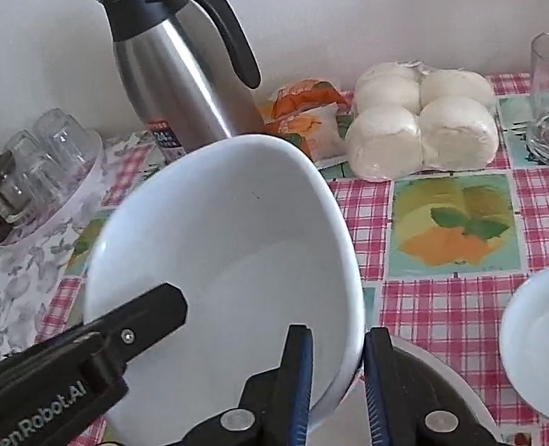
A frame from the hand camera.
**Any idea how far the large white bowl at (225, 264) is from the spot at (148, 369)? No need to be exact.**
approximately 2 inches

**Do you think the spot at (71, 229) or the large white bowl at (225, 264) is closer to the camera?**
the large white bowl at (225, 264)

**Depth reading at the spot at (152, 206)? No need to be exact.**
approximately 7 inches

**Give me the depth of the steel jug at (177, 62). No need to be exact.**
approximately 16 inches

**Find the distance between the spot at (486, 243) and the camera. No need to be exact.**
approximately 13 inches

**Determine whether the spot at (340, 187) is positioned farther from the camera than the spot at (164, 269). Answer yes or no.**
yes

